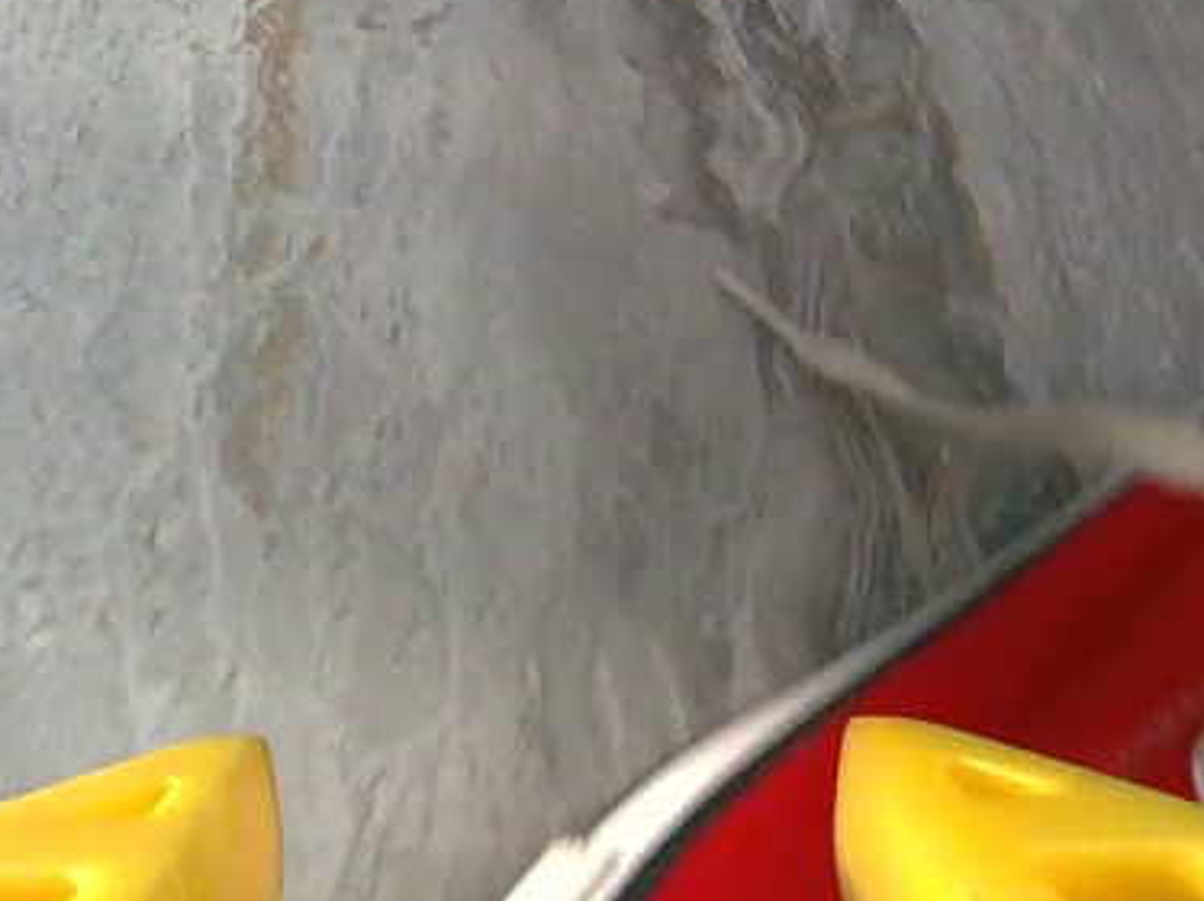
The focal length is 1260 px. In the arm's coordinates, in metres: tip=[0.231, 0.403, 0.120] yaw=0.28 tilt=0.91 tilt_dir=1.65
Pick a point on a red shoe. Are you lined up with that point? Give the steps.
Red shoe: pixel (1189, 648)
Spot straight below the gripper: (388, 846)
Offset right in the image ≈ 0.103 m
Offset up in the image ≈ 0.022 m
Image right, in the arm's axes = (cos(yaw), sin(yaw)) = (cos(0.28), sin(0.28)) = (0.961, 0.276)
Image up, in the arm's axes = (-sin(yaw), cos(yaw)) = (-0.276, 0.961)
Move = offset right × image right + offset up × image up = 0.103 × (0.961, 0.276) + 0.022 × (-0.276, 0.961) = (0.093, 0.050) m
Target = tip + move = (0.231, 0.403) + (0.093, 0.050) = (0.324, 0.453) m
Distance to move = √(0.093² + 0.050²) = 0.106 m
Lined up (within 0.02 m)? 0.106 ≥ 0.02, so no
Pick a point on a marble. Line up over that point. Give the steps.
Marble: pixel (178, 40)
Spot straight below the gripper: (388, 846)
Offset right in the image ≈ -0.042 m
Offset up in the image ≈ 0.129 m
Image right, in the arm's axes = (cos(yaw), sin(yaw)) = (cos(0.28), sin(0.28)) = (0.961, 0.276)
Image up, in the arm's axes = (-sin(yaw), cos(yaw)) = (-0.276, 0.961)
Move = offset right × image right + offset up × image up = -0.042 × (0.961, 0.276) + 0.129 × (-0.276, 0.961) = (-0.076, 0.112) m
Target = tip + move = (0.231, 0.403) + (-0.076, 0.112) = (0.155, 0.515) m
Distance to move = √((-0.076)² + 0.112²) = 0.135 m
Lined up to begin with (within 0.02 m)? 0.135 ≥ 0.02, so no
